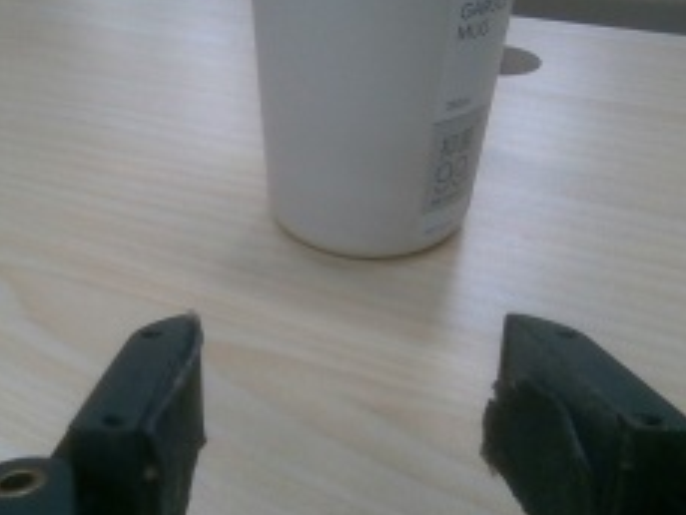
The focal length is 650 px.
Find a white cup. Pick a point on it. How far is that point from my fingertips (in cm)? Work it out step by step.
Where the fingertips would meet: pixel (341, 355), depth ≈ 11.2 cm
White cup: pixel (381, 100), depth ≈ 17.3 cm
Forward = object depth − fingertip depth = 17.3 − 11.2 = 6.1 cm
Right of the fingertips ≈ 1.6 cm
Down from the fingertips ≈ -6.4 cm
Distance = √(forward² + right² + down²) = √(6.1² + 1.6² + (-6.4)²) = 9.0 cm
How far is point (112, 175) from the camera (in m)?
0.261
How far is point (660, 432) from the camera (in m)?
0.068
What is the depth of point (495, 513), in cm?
14.2
